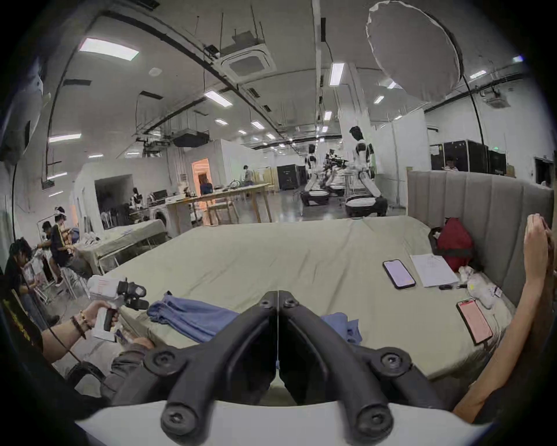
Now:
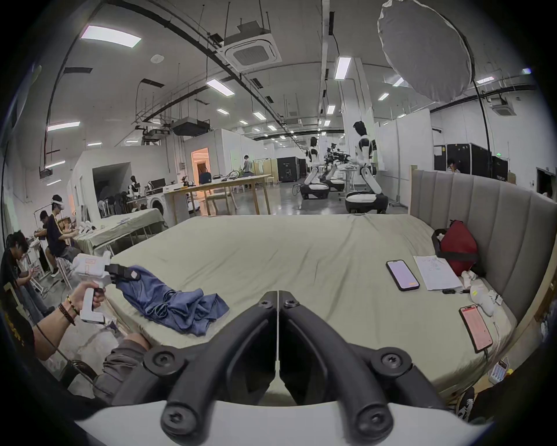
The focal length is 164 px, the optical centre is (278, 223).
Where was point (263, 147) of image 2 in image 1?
[262, 156]
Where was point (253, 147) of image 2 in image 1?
[252, 156]
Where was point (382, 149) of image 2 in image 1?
[380, 152]
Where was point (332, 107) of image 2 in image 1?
[329, 113]
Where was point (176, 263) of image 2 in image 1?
[180, 270]
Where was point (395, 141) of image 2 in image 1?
[392, 144]
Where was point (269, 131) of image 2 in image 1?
[268, 140]
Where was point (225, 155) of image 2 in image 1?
[226, 165]
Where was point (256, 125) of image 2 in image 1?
[255, 134]
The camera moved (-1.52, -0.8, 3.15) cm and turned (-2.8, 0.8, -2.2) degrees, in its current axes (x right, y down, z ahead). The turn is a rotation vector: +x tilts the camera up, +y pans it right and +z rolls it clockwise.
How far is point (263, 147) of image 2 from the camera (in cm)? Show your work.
Same point in image 1: (262, 156)
Lens distortion: small
Corrected for the turn = (262, 156) rotated by (2.8, -0.8, 2.2) degrees = (262, 146)
Shift in x = 262 - 263 = -1 px, too small to triangulate
Depth ≈ 818.1 cm
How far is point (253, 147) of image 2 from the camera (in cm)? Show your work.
Same point in image 1: (252, 156)
Lens distortion: too large to triangulate
Depth ≈ 826.5 cm
